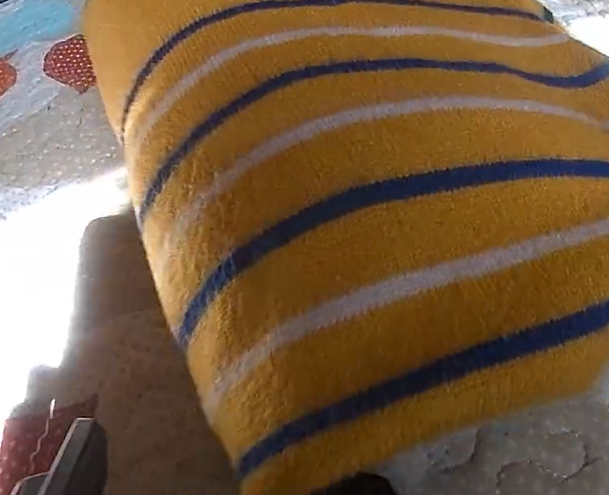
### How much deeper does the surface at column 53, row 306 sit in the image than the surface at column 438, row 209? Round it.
Relative to the surface at column 438, row 209, the surface at column 53, row 306 is further back by 7 centimeters.

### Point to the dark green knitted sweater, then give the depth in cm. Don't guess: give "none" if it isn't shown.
none

